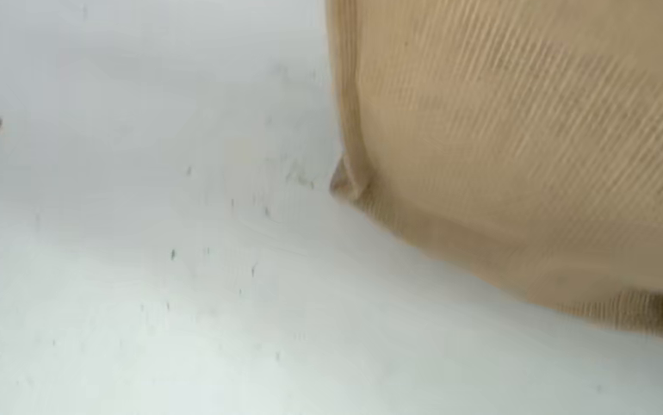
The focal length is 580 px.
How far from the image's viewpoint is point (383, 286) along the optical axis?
30.7 centimetres

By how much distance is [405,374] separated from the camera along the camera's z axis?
29.4cm

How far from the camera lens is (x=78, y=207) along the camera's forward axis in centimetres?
31.2

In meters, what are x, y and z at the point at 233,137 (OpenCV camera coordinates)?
(-0.055, -0.037, 0.324)

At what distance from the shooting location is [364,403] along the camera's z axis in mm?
290

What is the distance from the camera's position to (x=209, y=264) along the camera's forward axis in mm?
305

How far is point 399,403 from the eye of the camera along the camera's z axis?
291mm

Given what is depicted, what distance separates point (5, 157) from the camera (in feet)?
1.050

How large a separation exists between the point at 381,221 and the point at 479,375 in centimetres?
7.5

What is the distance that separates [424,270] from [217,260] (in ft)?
0.337

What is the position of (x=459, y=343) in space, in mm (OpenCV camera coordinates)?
(54, 57, 300)

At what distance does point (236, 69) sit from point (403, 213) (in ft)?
0.405

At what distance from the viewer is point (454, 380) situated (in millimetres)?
294

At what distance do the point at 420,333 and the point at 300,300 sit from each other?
0.185 feet

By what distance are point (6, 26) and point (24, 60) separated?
0.108ft

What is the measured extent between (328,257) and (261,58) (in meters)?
0.115

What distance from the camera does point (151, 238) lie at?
30.8cm

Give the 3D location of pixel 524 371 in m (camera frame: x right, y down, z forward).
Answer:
(0.080, 0.066, 0.298)
